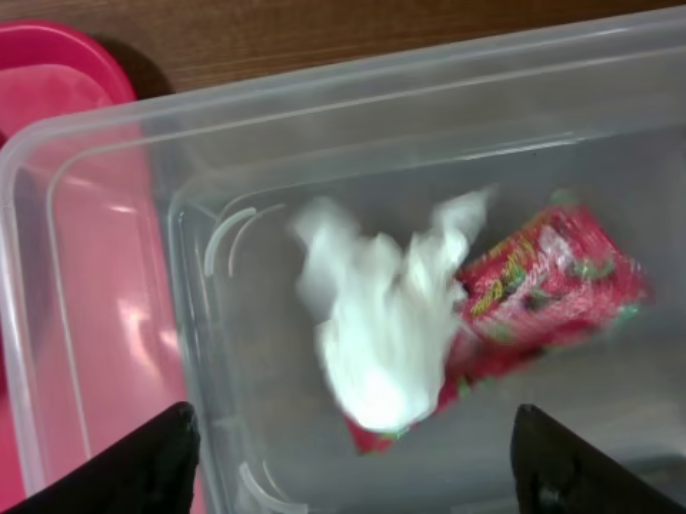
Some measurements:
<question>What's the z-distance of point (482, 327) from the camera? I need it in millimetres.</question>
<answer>195 mm</answer>
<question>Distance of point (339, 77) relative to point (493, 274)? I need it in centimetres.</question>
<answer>11.4 cm</answer>
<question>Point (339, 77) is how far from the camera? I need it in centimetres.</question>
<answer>12.4 cm</answer>
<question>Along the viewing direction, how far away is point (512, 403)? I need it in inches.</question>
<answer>8.3 in</answer>
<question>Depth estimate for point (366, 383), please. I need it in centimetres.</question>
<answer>17.7 cm</answer>
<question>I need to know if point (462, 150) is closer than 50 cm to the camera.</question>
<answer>yes</answer>
